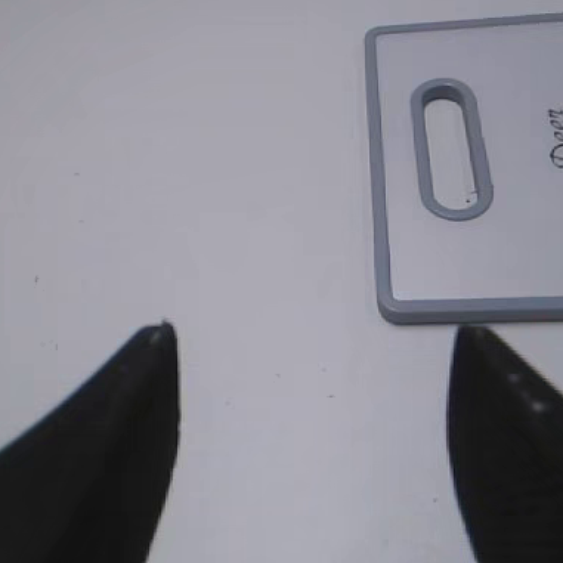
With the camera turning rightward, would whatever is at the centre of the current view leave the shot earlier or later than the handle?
Earlier.

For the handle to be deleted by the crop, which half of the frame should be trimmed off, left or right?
Right.

